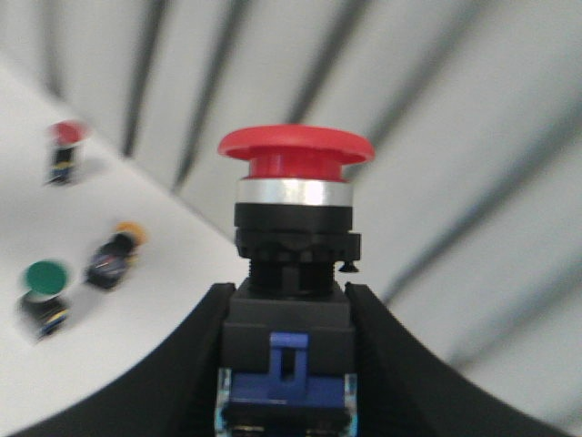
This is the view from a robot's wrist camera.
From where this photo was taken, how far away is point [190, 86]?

~54.3 cm

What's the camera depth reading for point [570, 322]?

~43.9 cm

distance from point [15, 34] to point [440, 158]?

~64.4 cm

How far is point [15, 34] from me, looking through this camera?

~67.6 cm

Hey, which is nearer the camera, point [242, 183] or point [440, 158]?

point [242, 183]

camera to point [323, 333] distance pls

~8.8 cm

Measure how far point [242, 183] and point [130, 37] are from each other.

~53.0 cm

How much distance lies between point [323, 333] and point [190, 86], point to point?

~50.1 cm

